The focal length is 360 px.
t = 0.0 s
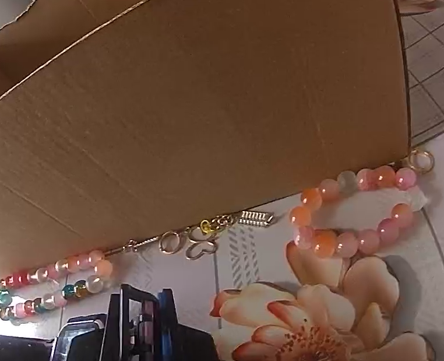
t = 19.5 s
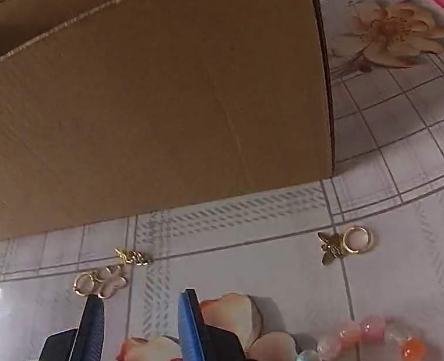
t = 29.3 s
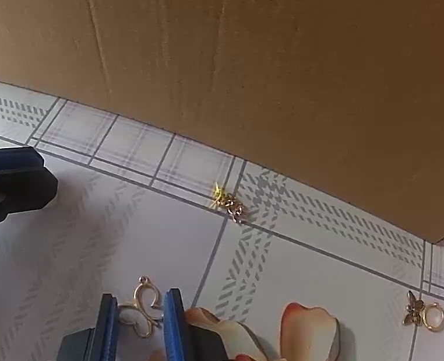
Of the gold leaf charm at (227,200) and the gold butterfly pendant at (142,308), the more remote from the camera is the gold leaf charm.
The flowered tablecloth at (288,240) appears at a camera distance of 14.8 centimetres.
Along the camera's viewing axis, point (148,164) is 15.6 centimetres out.
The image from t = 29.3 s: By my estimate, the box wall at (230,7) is 9.9 centimetres from the camera.
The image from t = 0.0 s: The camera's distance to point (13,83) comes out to 32.8 centimetres.
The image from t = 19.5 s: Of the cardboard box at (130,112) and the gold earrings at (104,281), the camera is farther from the gold earrings.
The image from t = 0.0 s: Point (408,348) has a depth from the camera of 11.0 centimetres.
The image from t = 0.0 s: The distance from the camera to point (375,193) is 15.4 centimetres.
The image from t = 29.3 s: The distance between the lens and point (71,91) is 16.1 centimetres.
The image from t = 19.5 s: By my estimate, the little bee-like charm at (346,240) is 15.0 centimetres from the camera.
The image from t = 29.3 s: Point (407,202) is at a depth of 14.2 centimetres.
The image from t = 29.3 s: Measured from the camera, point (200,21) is 10.7 centimetres away.
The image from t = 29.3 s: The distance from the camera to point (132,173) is 15.2 centimetres.
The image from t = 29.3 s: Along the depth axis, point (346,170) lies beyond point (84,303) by 2.3 centimetres.
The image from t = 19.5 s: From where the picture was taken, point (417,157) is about 15.7 centimetres away.
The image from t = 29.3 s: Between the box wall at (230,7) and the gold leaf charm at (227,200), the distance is 8.0 centimetres.
